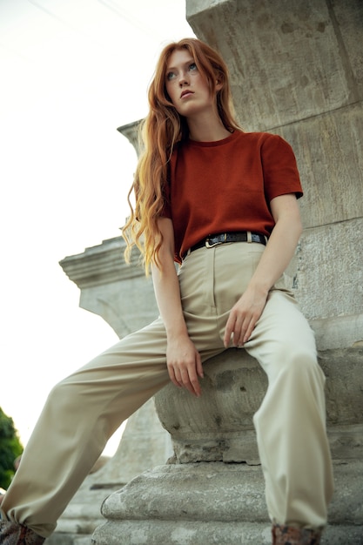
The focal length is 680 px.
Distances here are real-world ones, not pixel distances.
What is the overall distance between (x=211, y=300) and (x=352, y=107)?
102 cm

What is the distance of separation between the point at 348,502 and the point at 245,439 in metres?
0.45

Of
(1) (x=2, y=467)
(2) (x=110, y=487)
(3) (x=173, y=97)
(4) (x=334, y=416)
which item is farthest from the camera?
(1) (x=2, y=467)

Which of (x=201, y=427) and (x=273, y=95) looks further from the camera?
(x=273, y=95)

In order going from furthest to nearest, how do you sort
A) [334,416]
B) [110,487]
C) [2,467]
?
1. [2,467]
2. [110,487]
3. [334,416]

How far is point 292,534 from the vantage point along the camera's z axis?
145cm

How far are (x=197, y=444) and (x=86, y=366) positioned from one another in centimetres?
49

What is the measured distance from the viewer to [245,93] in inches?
106

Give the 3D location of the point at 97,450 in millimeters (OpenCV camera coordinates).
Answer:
(-245, 522, 2002)

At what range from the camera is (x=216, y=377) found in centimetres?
211

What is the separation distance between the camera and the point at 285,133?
2.70m

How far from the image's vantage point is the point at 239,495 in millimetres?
1919

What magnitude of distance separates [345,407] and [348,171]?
102 cm

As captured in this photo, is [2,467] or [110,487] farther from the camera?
[2,467]

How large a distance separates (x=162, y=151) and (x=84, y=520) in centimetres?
262

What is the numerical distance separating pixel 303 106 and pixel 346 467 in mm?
1399

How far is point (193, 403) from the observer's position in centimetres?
218

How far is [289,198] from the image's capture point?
7.11 ft

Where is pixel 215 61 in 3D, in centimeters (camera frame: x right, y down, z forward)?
(12, -74, 241)

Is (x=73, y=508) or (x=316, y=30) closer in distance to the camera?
(x=316, y=30)

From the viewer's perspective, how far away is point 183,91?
7.63ft

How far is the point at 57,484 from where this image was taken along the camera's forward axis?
1.90m

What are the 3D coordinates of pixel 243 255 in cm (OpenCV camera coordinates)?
(19, -5, 207)
